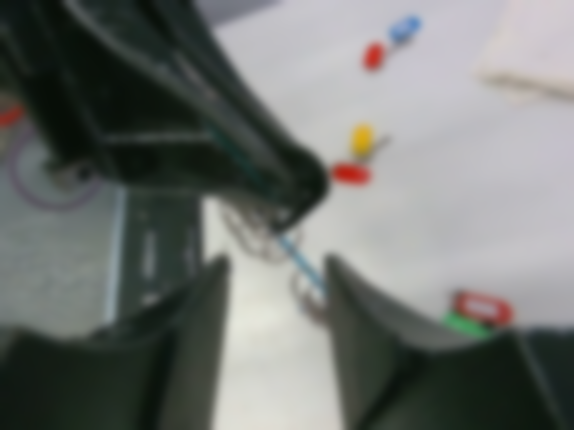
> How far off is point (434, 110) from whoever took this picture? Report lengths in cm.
47.7
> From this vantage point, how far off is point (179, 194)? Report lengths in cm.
14.4
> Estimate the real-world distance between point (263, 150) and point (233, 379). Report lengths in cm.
35.0
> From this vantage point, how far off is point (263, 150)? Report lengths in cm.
11.6
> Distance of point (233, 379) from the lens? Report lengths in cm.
39.8
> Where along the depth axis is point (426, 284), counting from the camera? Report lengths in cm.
38.6
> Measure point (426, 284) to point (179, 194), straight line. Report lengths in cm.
31.7
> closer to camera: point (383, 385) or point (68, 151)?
point (383, 385)
